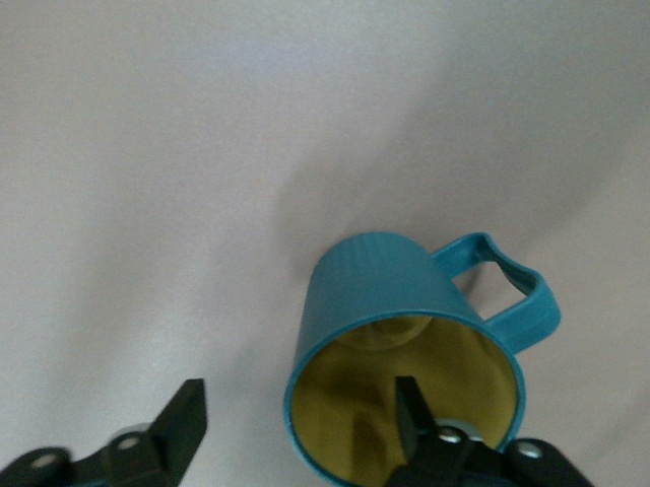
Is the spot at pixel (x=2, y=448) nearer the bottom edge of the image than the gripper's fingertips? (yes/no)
Yes.
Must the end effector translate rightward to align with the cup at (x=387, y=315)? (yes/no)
Yes.
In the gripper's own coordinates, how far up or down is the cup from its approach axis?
Up 1.7 inches.
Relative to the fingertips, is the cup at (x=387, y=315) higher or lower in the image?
Higher.
